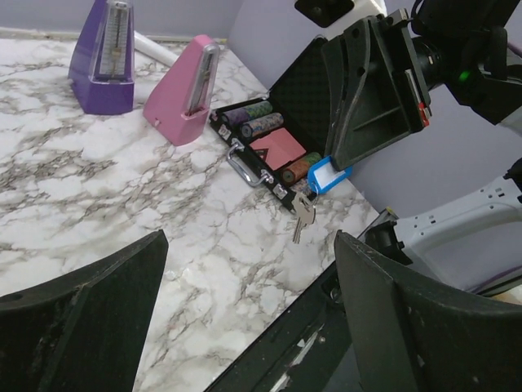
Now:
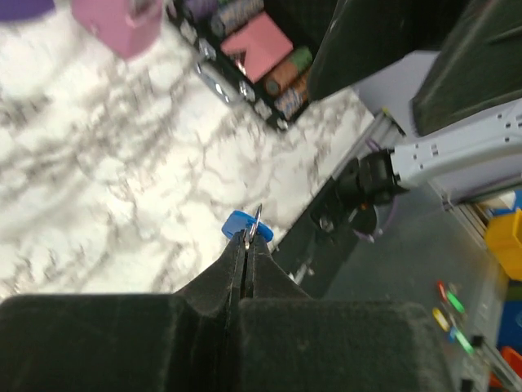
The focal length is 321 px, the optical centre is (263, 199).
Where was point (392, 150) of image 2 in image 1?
[395, 223]
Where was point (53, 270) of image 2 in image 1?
hidden
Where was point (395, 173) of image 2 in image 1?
[398, 241]
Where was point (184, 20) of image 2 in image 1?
[222, 125]
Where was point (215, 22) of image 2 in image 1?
[245, 127]
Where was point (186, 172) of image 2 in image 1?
[211, 231]
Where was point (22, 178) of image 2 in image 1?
[80, 212]
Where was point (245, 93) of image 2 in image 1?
[265, 177]
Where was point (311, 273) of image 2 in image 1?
[322, 341]
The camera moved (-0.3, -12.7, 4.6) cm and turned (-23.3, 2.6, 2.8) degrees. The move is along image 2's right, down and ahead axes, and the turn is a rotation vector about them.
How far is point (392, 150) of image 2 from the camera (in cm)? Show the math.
Match in image 1: (395, 223)
Lens distortion: small
Without the rotation = (395, 223) rotated by (23.3, -2.6, -2.8) degrees = (383, 83)
Shift in y = 83 - 150 = -67 px
Pixels from centre = 83 - 199 = -116 px
Depth = (focal length * move down - pixels from centre * move ahead) / shift = (321 * (-12.7) - (-116) * 4.6) / (-67) = (-4076.7 - (-533.6)) / (-67) = -3543.1 / (-67) = 52.9 cm
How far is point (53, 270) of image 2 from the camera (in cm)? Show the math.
Match in image 1: hidden, so can't triangulate
Depth ≈ 37.4 cm
